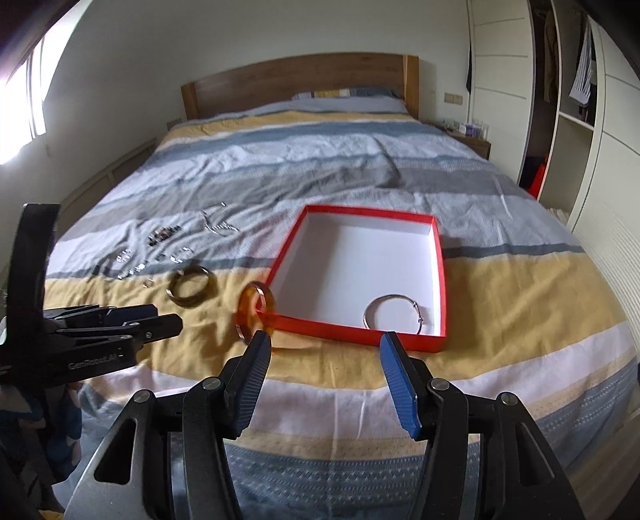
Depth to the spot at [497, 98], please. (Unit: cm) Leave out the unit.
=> 105.2
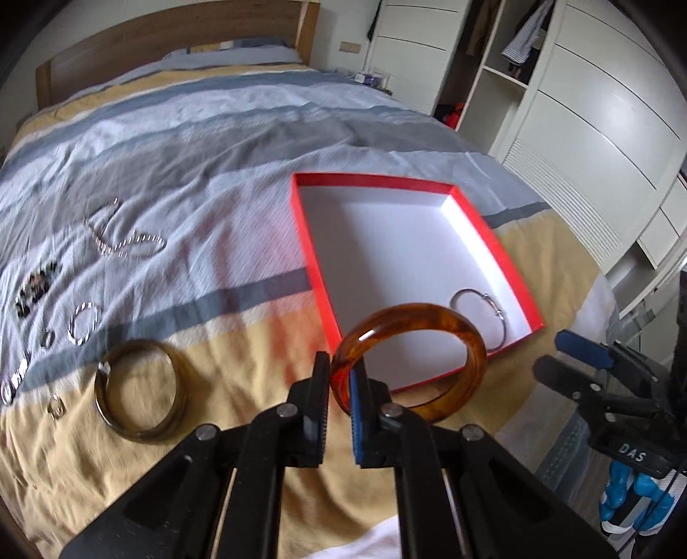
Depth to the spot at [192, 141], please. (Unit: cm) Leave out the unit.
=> 33.0
